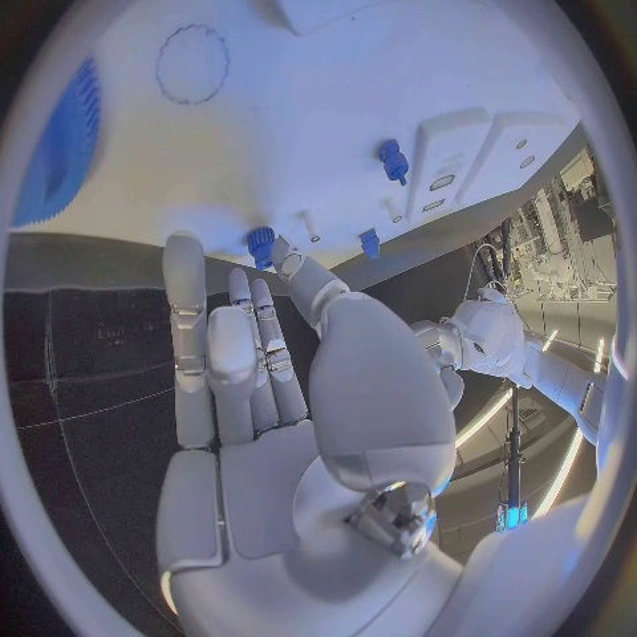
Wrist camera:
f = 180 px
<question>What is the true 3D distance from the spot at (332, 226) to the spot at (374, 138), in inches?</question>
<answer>I get 3.3 inches.</answer>
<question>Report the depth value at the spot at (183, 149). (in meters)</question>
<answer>That's 0.048 meters.</answer>
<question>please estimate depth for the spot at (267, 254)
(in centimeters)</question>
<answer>That's 12.1 centimeters.</answer>
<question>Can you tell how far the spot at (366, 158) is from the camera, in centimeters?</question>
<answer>It's about 8.8 centimeters away.</answer>
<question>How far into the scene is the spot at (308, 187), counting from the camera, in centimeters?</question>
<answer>Roughly 10.1 centimeters.</answer>
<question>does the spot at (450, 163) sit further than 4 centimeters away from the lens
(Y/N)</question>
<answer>Y</answer>
